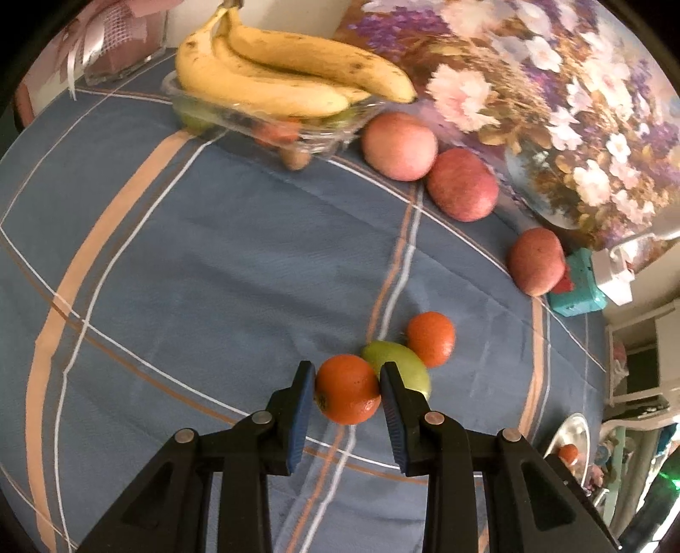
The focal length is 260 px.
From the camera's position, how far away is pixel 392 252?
0.677 ft

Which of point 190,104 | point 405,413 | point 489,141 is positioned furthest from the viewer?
point 489,141

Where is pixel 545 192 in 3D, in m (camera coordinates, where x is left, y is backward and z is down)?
(-0.256, -0.239, -0.135)

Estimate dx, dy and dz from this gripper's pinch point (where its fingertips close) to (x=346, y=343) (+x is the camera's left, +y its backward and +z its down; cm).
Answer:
(-0.2, -4.4, -0.4)

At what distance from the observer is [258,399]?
0.145 meters

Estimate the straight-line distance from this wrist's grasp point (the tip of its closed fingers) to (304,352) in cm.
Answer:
4.1

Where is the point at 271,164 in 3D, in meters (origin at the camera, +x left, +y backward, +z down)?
(0.060, -0.194, -0.112)

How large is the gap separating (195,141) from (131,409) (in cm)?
21.9

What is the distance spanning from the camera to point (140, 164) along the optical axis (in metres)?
0.154

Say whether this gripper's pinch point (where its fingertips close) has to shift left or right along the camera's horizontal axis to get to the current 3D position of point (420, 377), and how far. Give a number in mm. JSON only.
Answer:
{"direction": "right", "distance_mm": 48}

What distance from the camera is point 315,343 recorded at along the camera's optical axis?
167 millimetres

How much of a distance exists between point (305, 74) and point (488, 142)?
0.677ft

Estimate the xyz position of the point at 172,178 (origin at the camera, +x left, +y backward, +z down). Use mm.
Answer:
(138, -162, -97)

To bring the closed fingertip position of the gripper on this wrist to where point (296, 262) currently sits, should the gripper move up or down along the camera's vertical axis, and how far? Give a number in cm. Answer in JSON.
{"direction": "up", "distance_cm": 5.9}

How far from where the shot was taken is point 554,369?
254 millimetres

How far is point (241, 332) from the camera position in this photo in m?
0.153

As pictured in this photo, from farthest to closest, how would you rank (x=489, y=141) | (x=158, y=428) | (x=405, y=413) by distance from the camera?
(x=489, y=141) > (x=158, y=428) > (x=405, y=413)

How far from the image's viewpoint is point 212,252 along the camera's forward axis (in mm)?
159

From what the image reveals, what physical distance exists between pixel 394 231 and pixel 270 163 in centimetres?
12.1

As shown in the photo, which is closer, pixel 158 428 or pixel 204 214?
pixel 158 428

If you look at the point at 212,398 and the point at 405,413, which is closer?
the point at 405,413

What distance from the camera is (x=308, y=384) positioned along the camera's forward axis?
0.321 feet

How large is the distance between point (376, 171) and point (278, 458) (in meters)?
0.244

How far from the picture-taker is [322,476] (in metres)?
0.143

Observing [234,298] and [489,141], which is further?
[489,141]

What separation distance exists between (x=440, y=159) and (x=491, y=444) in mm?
244

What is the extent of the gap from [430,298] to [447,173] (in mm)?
124
